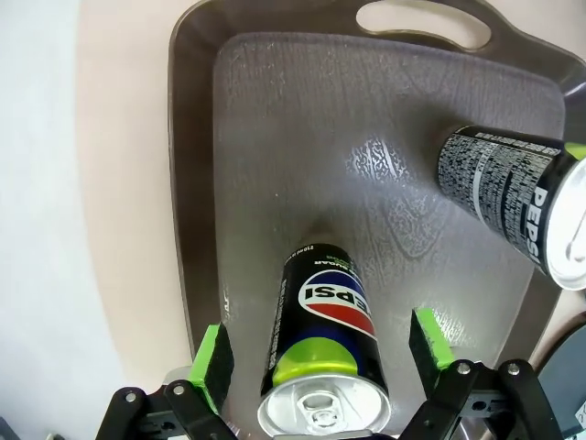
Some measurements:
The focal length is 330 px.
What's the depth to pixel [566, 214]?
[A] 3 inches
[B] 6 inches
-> [A] 3 inches
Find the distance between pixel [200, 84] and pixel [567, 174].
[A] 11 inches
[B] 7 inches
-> [B] 7 inches
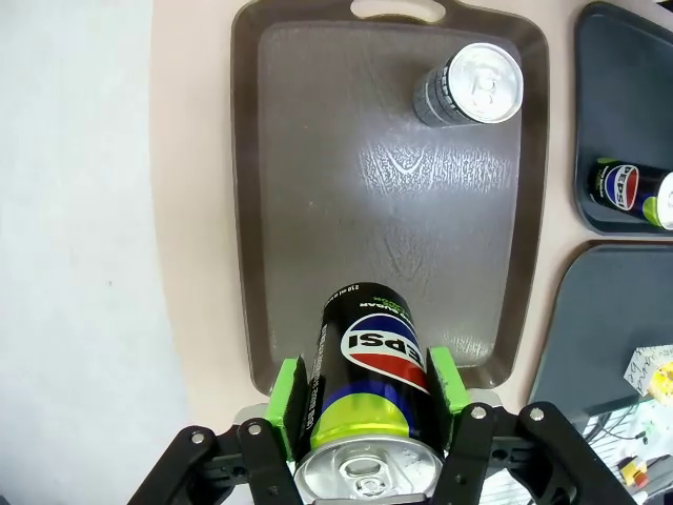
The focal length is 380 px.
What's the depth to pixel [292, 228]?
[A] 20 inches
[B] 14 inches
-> [B] 14 inches
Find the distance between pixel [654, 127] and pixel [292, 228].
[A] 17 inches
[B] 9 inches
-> [A] 17 inches
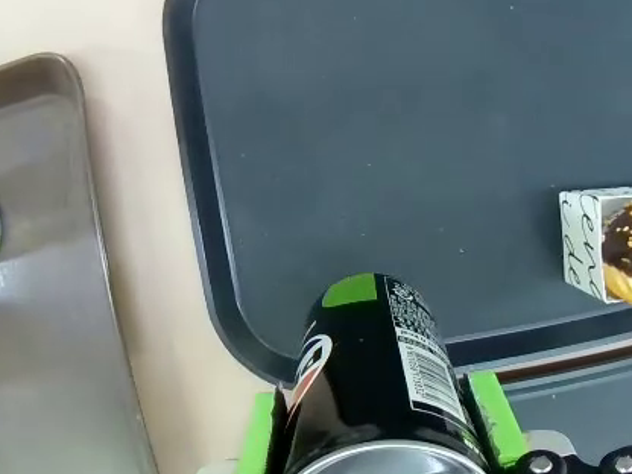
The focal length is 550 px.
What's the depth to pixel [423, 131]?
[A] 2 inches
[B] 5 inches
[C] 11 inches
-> [C] 11 inches
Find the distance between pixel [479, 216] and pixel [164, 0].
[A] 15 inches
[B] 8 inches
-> [B] 8 inches
